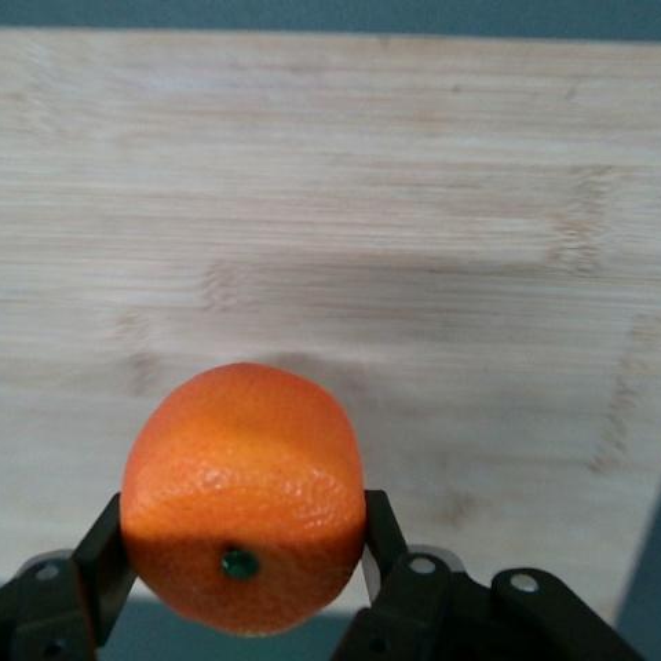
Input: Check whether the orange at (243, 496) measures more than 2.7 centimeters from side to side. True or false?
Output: True
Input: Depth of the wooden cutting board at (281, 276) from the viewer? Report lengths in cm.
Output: It's about 19.1 centimeters away.
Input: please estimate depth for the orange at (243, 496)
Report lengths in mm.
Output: Its depth is about 119 millimeters.
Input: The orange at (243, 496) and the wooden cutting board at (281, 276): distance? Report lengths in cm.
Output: ~9.2 centimeters
